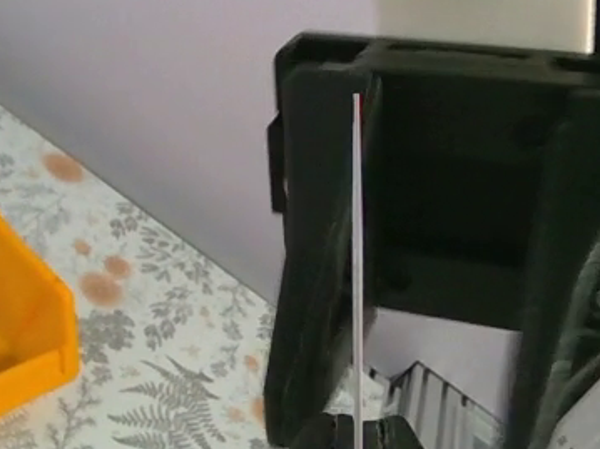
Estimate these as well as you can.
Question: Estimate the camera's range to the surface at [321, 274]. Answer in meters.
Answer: It's roughly 0.128 m from the lens.

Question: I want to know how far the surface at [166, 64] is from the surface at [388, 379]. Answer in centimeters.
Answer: My estimate is 46.5 cm.

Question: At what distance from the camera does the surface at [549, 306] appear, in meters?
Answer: 0.120 m.

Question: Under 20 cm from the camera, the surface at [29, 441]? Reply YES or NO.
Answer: NO

